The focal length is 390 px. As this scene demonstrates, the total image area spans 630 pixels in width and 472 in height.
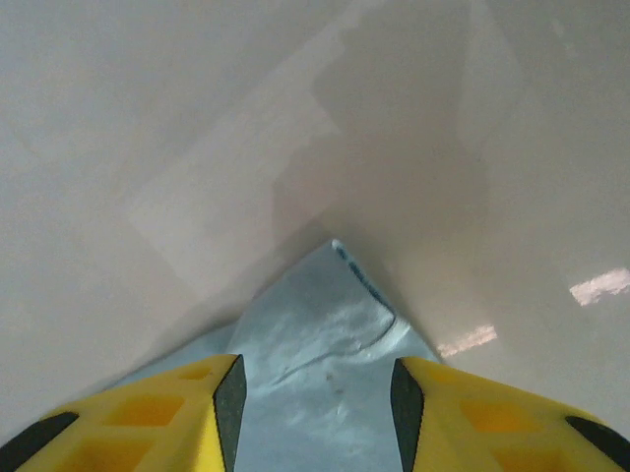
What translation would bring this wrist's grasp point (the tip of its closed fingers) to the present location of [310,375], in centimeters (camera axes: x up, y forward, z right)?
(-1.4, 3.9, -0.2)

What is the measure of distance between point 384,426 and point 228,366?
0.079 meters

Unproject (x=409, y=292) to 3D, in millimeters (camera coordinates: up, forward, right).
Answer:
(-16, 113, 28)

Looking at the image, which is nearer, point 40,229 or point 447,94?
point 447,94

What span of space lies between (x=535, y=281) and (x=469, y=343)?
2.7 centimetres

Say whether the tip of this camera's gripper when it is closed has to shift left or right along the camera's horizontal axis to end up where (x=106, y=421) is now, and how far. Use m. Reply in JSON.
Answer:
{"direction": "left", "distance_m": 0.035}

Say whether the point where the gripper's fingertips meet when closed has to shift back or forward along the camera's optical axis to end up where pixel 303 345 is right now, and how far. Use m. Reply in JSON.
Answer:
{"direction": "forward", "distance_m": 0.034}

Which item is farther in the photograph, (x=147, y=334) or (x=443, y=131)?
(x=147, y=334)

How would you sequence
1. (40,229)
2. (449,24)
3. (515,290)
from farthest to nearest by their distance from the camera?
(40,229) > (515,290) > (449,24)

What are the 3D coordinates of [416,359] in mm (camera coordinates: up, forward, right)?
(-28, 87, 24)

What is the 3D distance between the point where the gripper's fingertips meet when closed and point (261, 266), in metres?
0.039

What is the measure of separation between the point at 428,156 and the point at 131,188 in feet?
0.283

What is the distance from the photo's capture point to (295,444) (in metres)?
0.149

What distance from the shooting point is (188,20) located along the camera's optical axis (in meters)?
0.094

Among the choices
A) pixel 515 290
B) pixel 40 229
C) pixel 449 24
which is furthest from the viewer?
pixel 40 229

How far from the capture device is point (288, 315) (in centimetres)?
12.4

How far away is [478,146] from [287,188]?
50mm

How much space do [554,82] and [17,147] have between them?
0.149m

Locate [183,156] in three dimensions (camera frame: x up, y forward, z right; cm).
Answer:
(2.2, 10.9, -3.7)

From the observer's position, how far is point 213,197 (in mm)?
112

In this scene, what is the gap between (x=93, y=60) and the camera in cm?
10.3

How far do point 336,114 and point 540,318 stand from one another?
0.080 meters

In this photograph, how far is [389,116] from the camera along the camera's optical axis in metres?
0.094

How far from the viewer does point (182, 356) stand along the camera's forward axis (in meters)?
0.141

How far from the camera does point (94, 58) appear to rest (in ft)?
0.336

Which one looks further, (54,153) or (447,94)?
(54,153)

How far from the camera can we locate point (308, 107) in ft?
0.318
